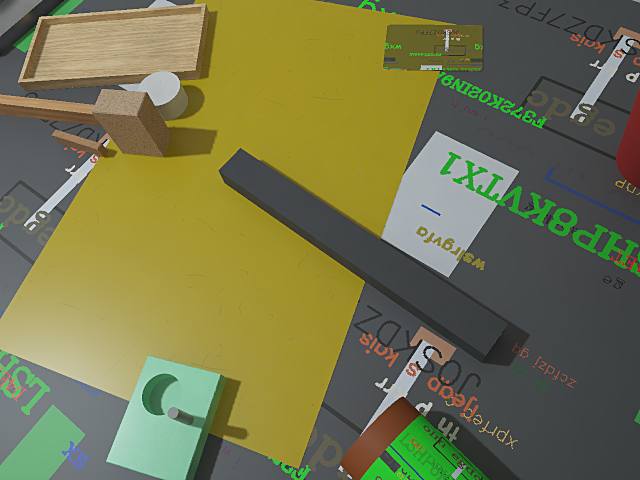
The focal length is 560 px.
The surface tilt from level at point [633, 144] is 82 deg.
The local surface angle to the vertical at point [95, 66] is 90 deg.
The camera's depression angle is 63 deg.
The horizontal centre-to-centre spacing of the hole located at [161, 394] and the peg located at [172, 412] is 27mm.
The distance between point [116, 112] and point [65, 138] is 84mm.
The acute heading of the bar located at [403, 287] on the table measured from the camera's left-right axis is 39 deg.
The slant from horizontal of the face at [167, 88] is 0 deg.
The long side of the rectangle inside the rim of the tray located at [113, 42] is 166mm.
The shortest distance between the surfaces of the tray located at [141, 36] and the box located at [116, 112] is 56mm.
